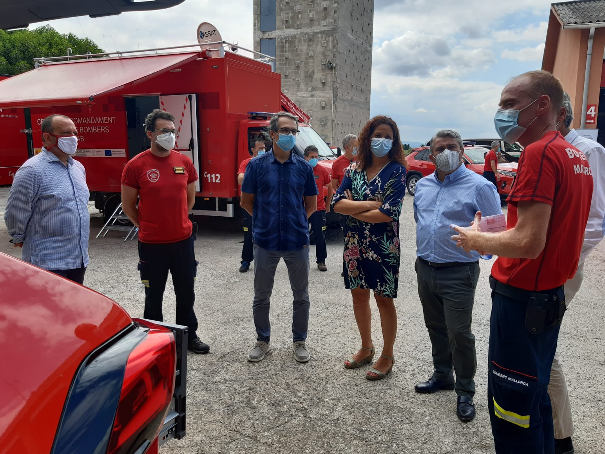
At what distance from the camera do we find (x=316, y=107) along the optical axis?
37969 mm

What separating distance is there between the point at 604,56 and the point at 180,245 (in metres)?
16.7

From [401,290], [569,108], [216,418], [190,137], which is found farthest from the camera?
[190,137]

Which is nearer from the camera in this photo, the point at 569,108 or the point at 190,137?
the point at 569,108

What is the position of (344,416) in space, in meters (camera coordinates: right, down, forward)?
(0.28, 1.25, 2.97)

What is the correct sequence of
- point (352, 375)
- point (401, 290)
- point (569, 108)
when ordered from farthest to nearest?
point (401, 290)
point (352, 375)
point (569, 108)

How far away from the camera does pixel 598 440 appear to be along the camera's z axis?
8.88 feet

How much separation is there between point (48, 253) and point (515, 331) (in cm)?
312

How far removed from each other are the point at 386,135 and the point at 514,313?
1.90 m

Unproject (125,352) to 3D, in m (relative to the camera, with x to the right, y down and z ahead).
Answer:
(-0.52, 0.37, 1.32)

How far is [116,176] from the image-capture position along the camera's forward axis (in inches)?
368

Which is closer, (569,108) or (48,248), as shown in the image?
(569,108)

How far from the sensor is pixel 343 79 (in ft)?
127

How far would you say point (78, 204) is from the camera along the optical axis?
345 centimetres

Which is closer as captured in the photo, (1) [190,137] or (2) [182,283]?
(2) [182,283]

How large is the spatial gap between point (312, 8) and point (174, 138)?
3734cm

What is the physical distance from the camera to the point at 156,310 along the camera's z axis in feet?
12.7

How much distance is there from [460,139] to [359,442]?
2.10 meters

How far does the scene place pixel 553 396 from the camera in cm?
254

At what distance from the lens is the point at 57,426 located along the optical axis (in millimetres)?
1017

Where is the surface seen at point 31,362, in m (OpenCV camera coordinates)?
(-0.65, 0.32, 1.08)

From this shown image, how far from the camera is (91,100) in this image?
22.8 ft

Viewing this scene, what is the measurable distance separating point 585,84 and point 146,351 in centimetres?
1751
